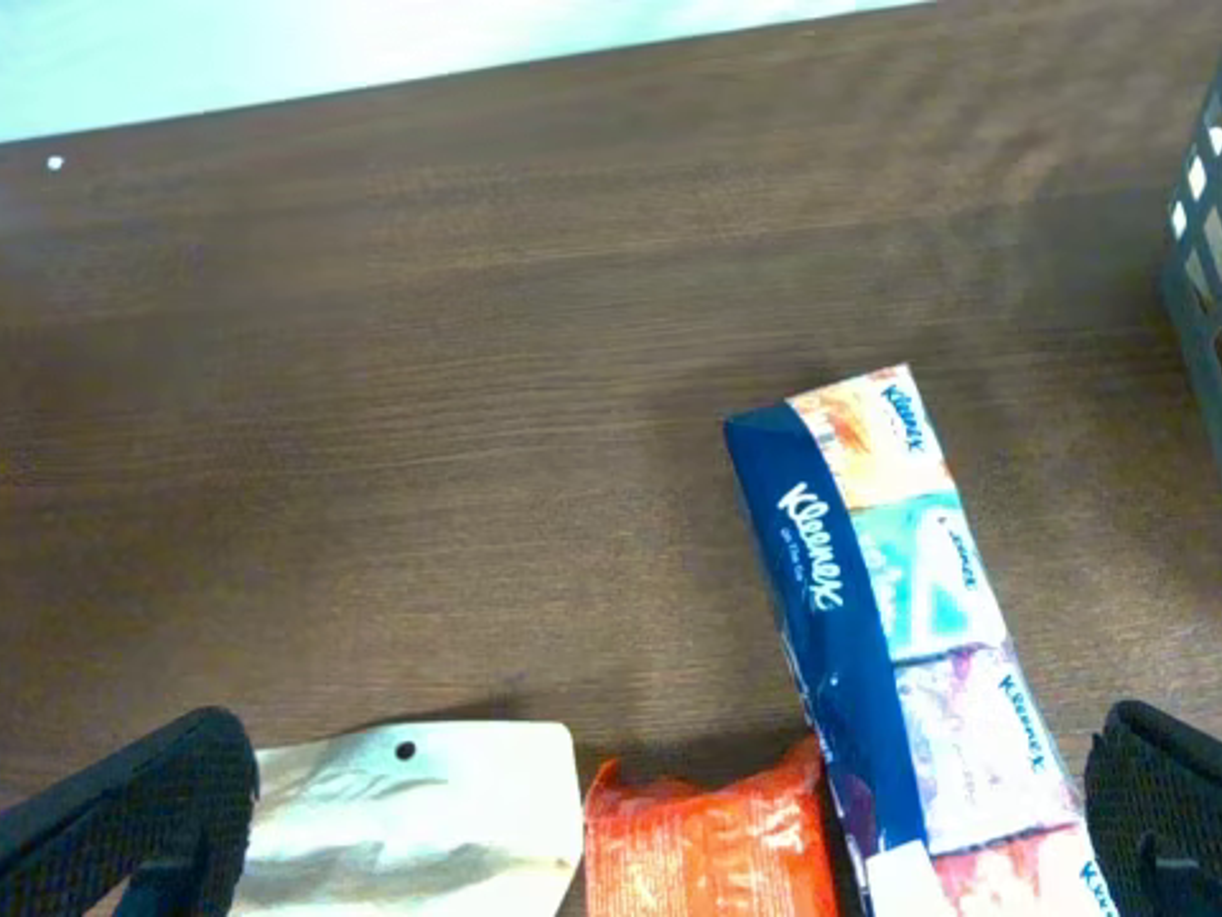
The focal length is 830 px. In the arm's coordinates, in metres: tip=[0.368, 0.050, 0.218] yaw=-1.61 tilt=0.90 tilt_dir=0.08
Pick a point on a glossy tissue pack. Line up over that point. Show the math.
Glossy tissue pack: pixel (955, 798)
Spot straight below the gripper: (779, 816)
Error right in the image ≈ 0.053 m
Error up in the image ≈ 0.004 m
Image right, in the arm's axes = (cos(yaw), sin(yaw)) = (cos(-1.61), sin(-1.61)) = (-0.039, -0.999)
Image up, in the arm's axes = (-sin(yaw), cos(yaw)) = (0.999, -0.039)
Move = error right × image right + error up × image up = 0.053 × (-0.039, -0.999) + 0.004 × (0.999, -0.039) = (0.002, -0.053) m
Goal = tip + move = (0.368, 0.050) + (0.002, -0.053) = (0.370, -0.003) m
Length of the move = √(0.002² + (-0.053)²) = 0.053 m
Lined up before the move (within 0.02 m)? 0.053 ≥ 0.02, so no
